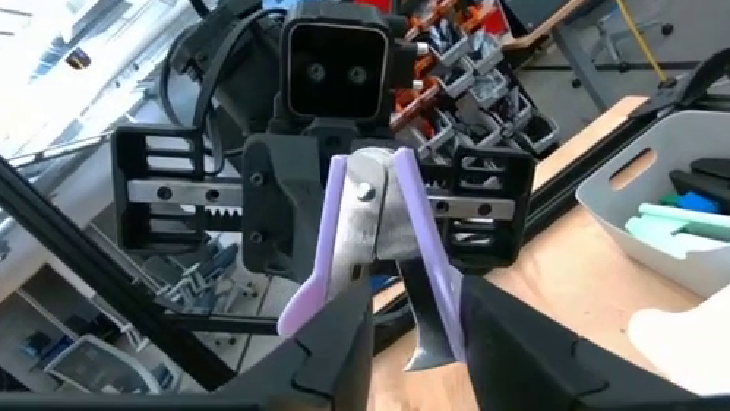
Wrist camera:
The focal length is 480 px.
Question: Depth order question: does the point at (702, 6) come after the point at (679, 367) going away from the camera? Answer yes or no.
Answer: Yes.

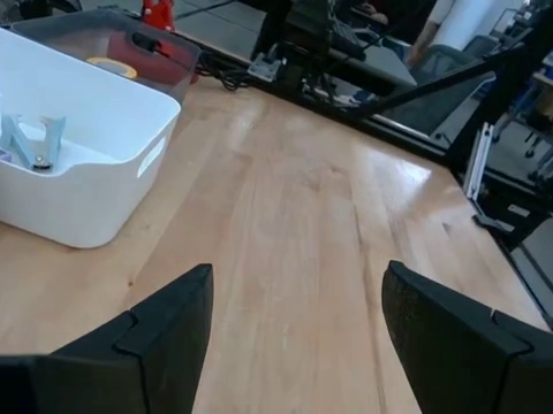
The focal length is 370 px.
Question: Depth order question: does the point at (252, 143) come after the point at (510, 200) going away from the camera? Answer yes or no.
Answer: No.

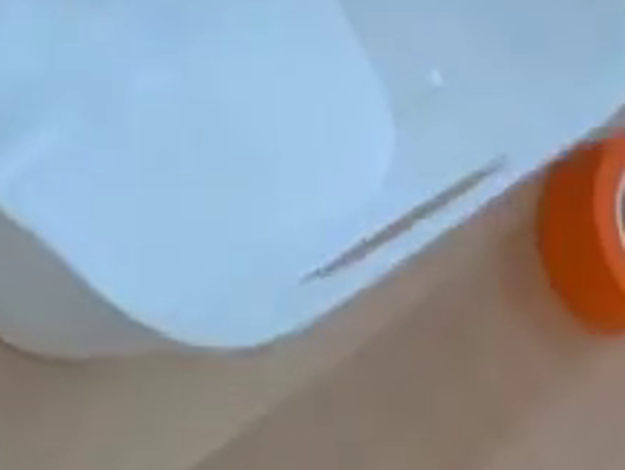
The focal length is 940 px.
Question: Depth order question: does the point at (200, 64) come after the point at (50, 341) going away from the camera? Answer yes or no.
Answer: Yes.

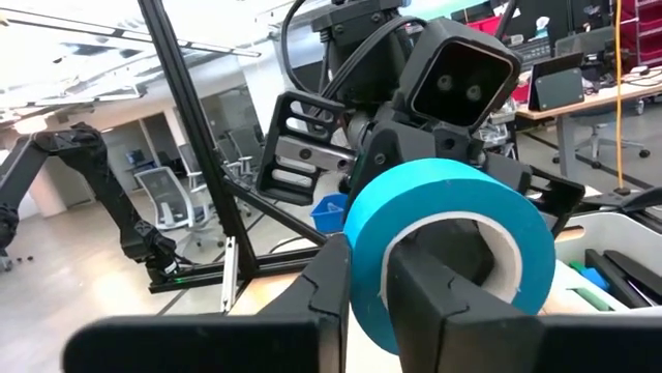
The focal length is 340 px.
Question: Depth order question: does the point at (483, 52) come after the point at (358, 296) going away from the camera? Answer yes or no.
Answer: Yes.

